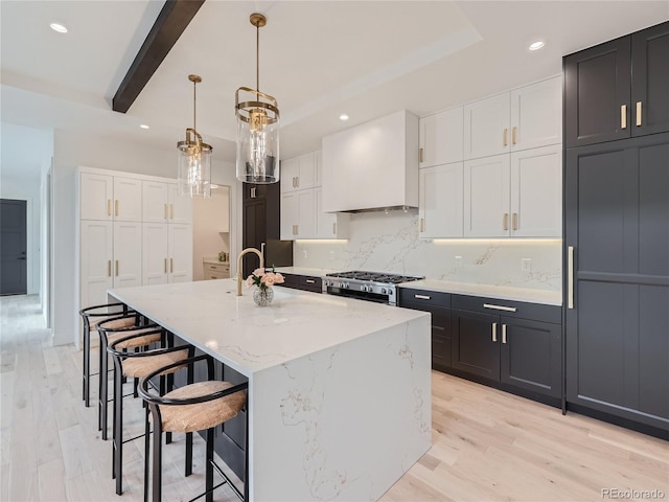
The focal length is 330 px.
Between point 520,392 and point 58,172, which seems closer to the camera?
point 520,392

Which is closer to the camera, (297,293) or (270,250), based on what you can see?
(297,293)

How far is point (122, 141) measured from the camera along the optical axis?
4.57 m

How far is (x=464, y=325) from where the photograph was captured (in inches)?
119

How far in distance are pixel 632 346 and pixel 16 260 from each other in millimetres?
11526

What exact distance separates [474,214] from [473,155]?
568 millimetres

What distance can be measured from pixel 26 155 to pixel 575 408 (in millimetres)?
8013

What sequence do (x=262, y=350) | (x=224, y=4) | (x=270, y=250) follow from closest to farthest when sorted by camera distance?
(x=262, y=350) < (x=224, y=4) < (x=270, y=250)

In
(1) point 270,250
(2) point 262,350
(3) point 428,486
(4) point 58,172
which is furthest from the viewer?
(1) point 270,250

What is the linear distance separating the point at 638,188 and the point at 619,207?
0.48ft

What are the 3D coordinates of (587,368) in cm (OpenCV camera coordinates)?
(182, 84, 240)

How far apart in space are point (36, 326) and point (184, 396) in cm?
532

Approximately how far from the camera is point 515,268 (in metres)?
3.21

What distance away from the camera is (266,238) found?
5.43 metres

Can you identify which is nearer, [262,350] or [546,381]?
[262,350]

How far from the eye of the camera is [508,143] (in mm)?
2961

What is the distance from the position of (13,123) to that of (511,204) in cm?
550

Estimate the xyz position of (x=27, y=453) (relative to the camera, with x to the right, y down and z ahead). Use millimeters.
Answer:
(-1873, 1235, 2045)

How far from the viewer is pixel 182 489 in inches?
69.6

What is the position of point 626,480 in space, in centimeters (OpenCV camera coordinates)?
(159, 125, 182)

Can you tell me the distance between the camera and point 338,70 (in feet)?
9.52

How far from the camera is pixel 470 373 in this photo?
3.02 metres

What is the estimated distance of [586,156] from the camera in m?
2.38
